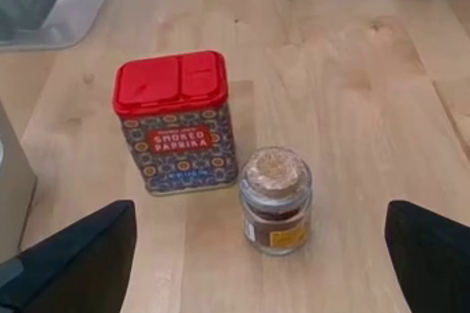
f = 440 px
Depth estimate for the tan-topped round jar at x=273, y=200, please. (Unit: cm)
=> approximately 23 centimetres
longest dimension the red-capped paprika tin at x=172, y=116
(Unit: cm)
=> approximately 9 centimetres
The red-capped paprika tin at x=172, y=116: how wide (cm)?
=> approximately 6 centimetres
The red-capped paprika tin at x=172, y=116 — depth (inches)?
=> approximately 10 inches
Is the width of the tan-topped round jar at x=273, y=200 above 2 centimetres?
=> yep
